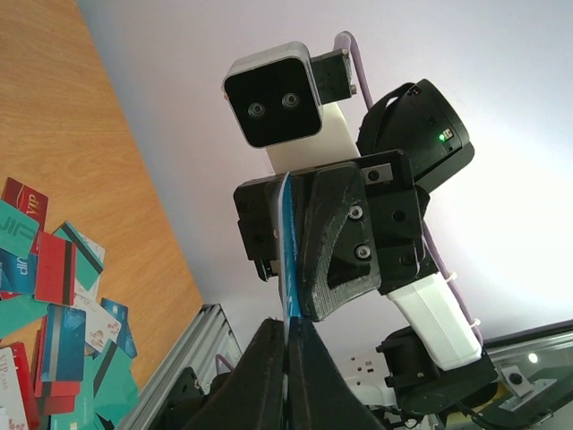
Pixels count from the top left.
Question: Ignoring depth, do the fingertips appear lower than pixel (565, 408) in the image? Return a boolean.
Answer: False.

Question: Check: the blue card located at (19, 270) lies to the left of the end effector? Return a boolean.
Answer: true

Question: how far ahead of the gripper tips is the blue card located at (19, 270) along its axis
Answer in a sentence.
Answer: Depth-wise, along the approach, the blue card located at (19, 270) lies in front of the fingers by 0.24 m.

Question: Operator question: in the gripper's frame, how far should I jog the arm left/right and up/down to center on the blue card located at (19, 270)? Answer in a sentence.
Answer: The sideways and vertical offset from the gripper's axis to the blue card located at (19, 270) is 0.29 m left and 0.15 m down.

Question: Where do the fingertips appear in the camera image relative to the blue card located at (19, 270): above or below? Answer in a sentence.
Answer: In the camera image, the fingertips are below the blue card located at (19, 270).

